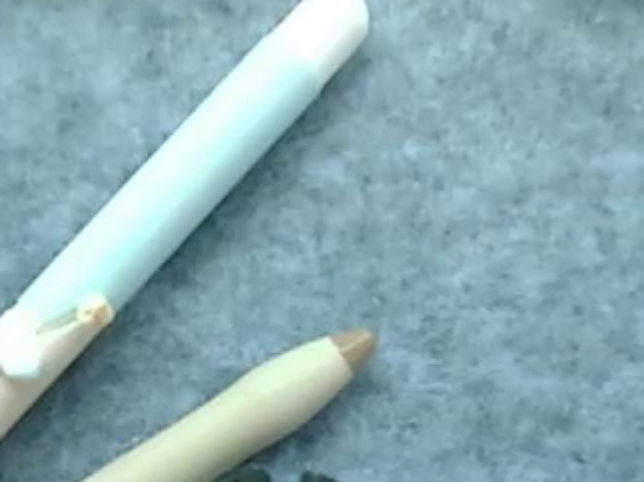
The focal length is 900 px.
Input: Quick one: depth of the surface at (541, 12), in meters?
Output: ~0.154 meters
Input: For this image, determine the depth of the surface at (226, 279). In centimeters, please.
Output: ~14.5 centimeters
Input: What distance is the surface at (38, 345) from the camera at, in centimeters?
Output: ~13.2 centimeters
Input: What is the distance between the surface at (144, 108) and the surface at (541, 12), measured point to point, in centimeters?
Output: ~6.8 centimeters
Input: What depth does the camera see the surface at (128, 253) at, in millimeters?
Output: ~138 millimeters
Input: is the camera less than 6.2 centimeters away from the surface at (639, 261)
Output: no
